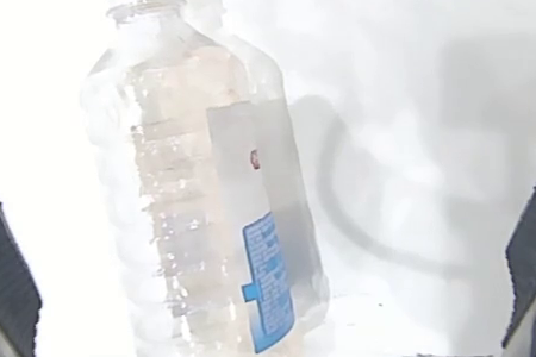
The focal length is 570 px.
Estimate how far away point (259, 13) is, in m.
0.253
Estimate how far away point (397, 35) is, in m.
0.238
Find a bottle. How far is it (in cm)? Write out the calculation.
Pixel: (170, 124)
Opposite edges: (107, 203), (261, 171)
Span in the image = √((261 − 107)² + (203 − 171)²) = 157 px
Physical span ≈ 5.3 cm
Depth = focal length × physical span ÷ span in the image = 570 × 5.3 ÷ 157 = 19.2 cm
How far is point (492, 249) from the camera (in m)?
0.236
